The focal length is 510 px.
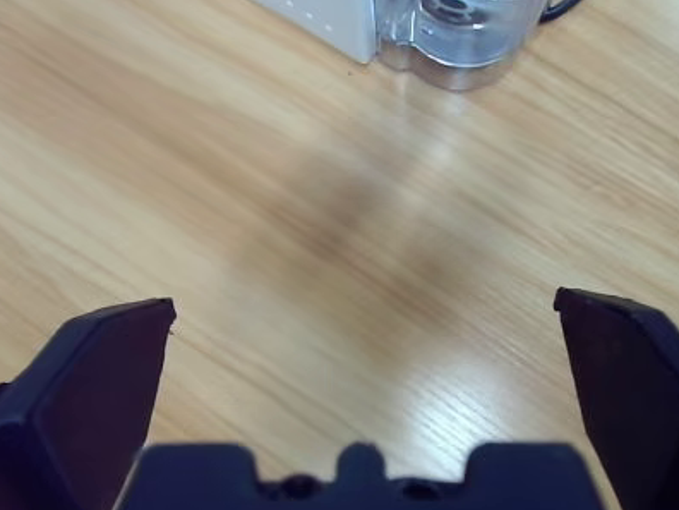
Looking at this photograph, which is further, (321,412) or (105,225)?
(105,225)

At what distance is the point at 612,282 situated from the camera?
263mm

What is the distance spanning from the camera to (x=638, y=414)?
87 mm

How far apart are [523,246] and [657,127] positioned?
0.093 meters

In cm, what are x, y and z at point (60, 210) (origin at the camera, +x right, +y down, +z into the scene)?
(-15.8, -2.4, 30.4)

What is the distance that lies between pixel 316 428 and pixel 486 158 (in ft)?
0.564

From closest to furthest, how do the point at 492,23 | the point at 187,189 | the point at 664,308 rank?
the point at 492,23
the point at 664,308
the point at 187,189

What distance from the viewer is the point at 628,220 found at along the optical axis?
267mm

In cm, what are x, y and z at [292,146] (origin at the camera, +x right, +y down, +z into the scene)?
(-2.6, -5.8, 29.4)

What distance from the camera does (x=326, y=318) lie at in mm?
277

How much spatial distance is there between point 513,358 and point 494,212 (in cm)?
7.9

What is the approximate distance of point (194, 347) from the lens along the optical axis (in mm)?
283

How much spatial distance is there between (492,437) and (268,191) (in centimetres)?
18.1

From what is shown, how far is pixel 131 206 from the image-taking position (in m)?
0.299

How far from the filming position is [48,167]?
0.308 metres

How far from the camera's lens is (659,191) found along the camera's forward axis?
0.268 m

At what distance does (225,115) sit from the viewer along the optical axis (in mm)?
301

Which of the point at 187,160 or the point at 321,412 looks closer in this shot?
the point at 321,412

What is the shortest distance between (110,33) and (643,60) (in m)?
0.293

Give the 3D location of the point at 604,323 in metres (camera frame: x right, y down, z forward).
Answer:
(0.054, 0.014, 0.101)

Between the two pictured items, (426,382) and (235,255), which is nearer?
(426,382)

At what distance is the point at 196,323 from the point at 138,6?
0.601 feet

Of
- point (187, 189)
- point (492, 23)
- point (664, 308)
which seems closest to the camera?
point (492, 23)
